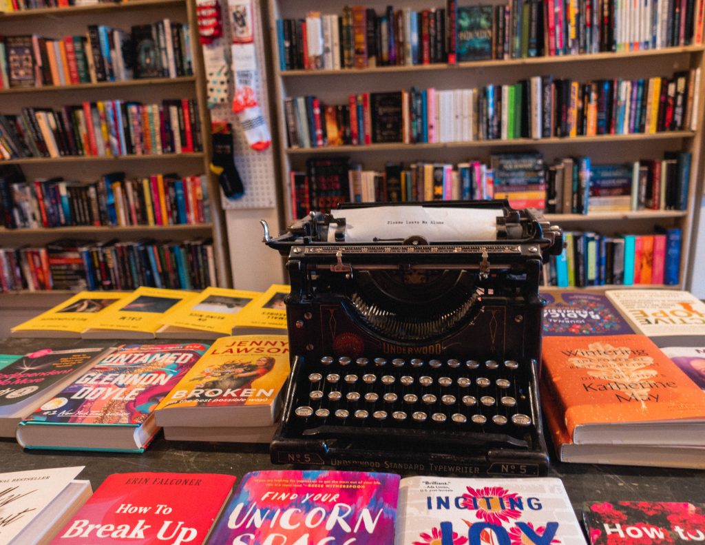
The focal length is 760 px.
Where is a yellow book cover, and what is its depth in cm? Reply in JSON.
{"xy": [230, 385], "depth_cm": 86.1}
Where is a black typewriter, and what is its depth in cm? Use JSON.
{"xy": [415, 338], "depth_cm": 86.0}
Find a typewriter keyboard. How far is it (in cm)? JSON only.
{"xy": [416, 394], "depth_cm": 82.9}
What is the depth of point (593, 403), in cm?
77.9
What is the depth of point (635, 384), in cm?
81.1
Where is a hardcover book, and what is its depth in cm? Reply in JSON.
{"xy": [111, 401], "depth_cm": 86.6}
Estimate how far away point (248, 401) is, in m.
0.824
